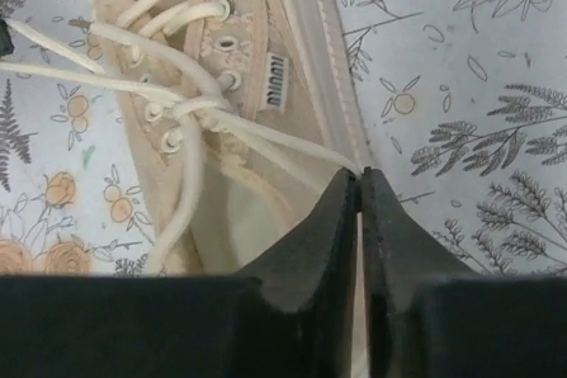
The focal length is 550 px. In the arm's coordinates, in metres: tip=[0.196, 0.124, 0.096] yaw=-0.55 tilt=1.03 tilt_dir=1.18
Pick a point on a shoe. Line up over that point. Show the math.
Shoe: at (217, 29)
Spot straight below the gripper: (418, 184)
Error right in the picture ≈ -0.063 m
Error up in the picture ≈ 0.057 m
Picture right, in the arm's axes = (cos(yaw), sin(yaw)) = (cos(-0.55), sin(-0.55)) = (0.853, -0.523)
Picture up, in the arm's axes = (-sin(yaw), cos(yaw)) = (0.523, 0.853)
Move = error right × picture right + error up × picture up = -0.063 × (0.853, -0.523) + 0.057 × (0.523, 0.853) = (-0.024, 0.082) m
New position = tip + move = (0.196, 0.124) + (-0.024, 0.082) = (0.172, 0.206) m
Distance to move = √((-0.024)² + 0.082²) = 0.085 m
Lined up before the move (within 0.02 m)? 0.085 ≥ 0.02, so no
